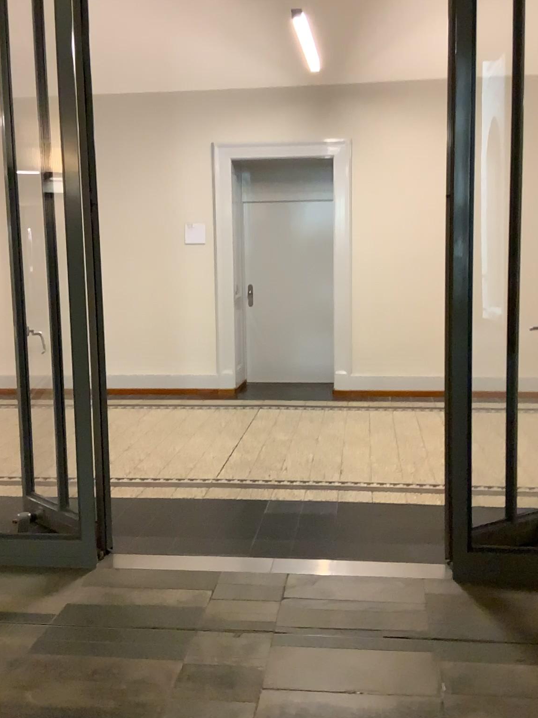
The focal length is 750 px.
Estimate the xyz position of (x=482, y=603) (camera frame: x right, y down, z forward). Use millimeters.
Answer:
(872, 993, 3095)

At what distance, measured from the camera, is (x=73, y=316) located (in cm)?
344

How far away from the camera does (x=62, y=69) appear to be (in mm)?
3282

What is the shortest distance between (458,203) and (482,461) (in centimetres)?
150

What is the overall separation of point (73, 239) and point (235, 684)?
79.1 inches

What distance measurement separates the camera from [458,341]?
3241 millimetres

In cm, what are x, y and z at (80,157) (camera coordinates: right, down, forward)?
(-87, -92, 341)

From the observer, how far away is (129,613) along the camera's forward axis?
3.11 m

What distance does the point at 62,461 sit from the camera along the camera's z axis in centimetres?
391

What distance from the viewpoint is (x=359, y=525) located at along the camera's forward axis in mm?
4006

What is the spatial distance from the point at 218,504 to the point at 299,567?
101 centimetres

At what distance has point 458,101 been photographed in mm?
2998

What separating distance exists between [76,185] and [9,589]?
1812 mm

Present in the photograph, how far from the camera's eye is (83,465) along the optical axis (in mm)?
3512

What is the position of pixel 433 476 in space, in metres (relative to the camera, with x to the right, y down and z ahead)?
(1.04, 0.74, 4.78)

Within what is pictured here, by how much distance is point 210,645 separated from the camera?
285 cm
